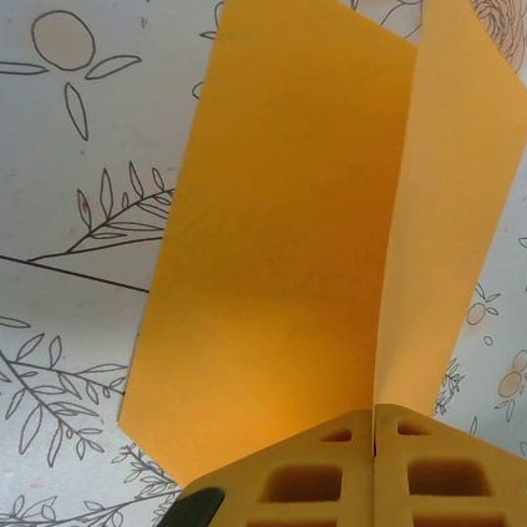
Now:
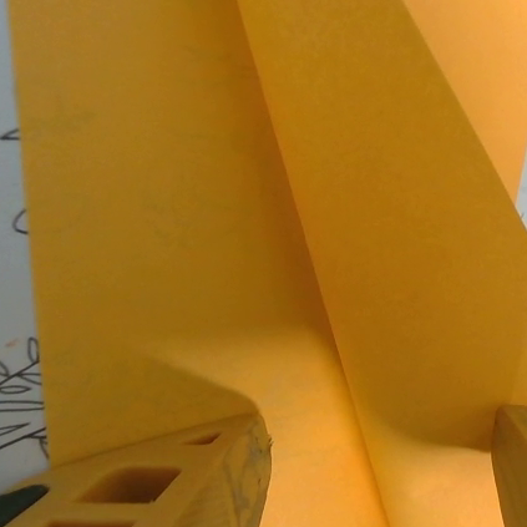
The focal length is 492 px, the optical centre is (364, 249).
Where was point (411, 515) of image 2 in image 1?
hidden
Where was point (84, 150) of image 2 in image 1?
[241, 54]
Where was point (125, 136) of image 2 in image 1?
[266, 53]
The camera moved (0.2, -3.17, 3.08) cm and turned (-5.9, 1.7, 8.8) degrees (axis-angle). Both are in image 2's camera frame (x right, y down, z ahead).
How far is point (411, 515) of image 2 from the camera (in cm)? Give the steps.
In image 1: hidden, so can't triangulate
Depth by eye ≈ 11.7 cm
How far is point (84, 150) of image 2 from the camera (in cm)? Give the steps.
In image 1: (241, 54)
Lens distortion: small
With the camera's turn undone = (241, 54) rotated by (5.9, -1.7, -8.8) degrees = (185, 15)
Shift in y = 15 - 150 = -135 px
Pixels from centre = 15 - 249 = -234 px
Depth = (focal length * move down - pixels from centre * move ahead) / shift = (492 * (-3.17) - (-234) * 3.08) / (-135) = (-1559.64 - (-720.72)) / (-135) = -838.92 / (-135) = 6.2 cm
